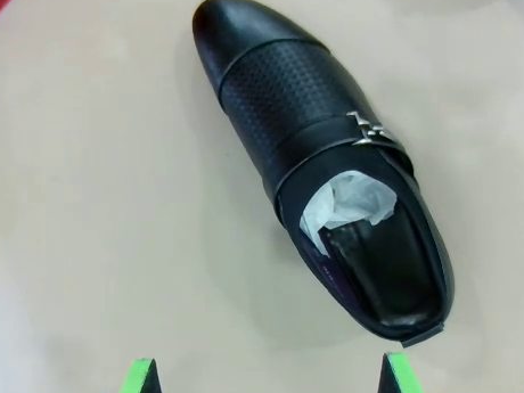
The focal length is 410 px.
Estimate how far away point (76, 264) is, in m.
0.361
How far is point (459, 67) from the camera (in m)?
0.260
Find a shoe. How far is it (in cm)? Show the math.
Location: (311, 131)
Endpoints: (267, 193), (388, 132)
Span in pixels = sqrt((388 - 267)^2 + (193 - 132)^2) = 136 px
Real span: about 7.6 cm
Distance from the camera = focal length * real span / span in pixels = 410 * 7.6 / 136 = 22.9 cm
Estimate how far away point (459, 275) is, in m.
0.289
